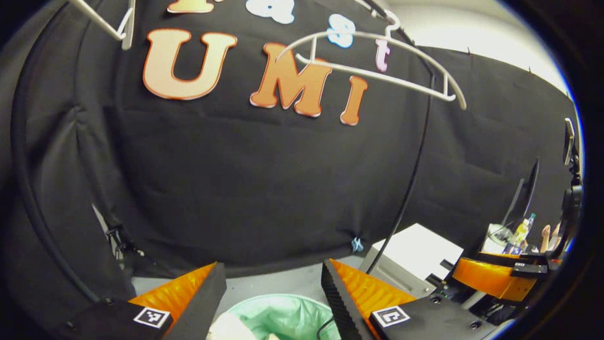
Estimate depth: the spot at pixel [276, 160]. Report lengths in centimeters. 84.7 centimeters
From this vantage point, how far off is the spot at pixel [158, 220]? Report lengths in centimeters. 68.3 centimeters
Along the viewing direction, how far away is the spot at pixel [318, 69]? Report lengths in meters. 0.792 meters
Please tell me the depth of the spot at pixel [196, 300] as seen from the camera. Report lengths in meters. 0.082 meters
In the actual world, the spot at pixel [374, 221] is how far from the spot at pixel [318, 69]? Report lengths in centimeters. 112.3 centimeters
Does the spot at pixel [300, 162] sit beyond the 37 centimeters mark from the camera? yes
